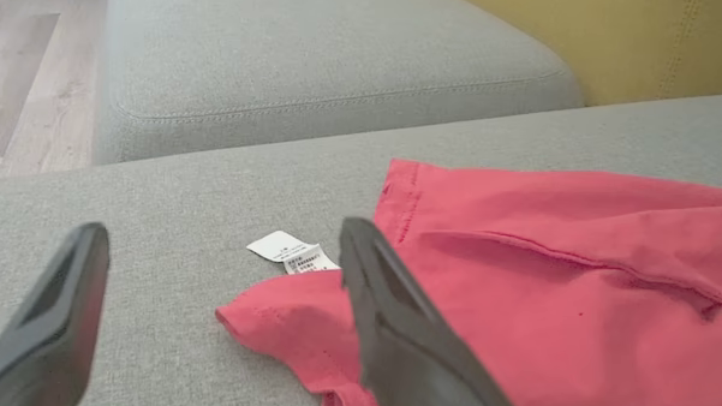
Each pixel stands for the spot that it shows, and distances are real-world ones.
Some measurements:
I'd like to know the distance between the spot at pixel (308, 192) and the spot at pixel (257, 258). approx. 3.1 inches
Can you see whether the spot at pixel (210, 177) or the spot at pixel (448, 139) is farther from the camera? the spot at pixel (448, 139)
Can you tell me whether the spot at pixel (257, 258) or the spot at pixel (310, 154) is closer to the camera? the spot at pixel (257, 258)
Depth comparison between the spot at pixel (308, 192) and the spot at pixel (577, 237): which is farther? the spot at pixel (308, 192)
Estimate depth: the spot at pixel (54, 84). approx. 58.8 inches
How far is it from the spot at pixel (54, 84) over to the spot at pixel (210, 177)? approx. 53.3 inches
